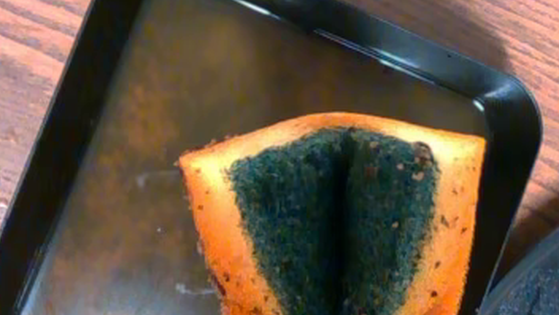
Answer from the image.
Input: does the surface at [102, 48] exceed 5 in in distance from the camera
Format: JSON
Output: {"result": true}
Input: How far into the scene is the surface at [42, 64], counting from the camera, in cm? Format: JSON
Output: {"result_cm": 23.7}
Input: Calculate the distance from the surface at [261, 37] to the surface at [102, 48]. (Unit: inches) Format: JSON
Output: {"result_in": 2.7}
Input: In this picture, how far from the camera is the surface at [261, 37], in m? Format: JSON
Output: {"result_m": 0.240}
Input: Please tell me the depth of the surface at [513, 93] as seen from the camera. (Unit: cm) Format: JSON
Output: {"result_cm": 21.3}
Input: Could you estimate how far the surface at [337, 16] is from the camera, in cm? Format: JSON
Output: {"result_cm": 22.1}
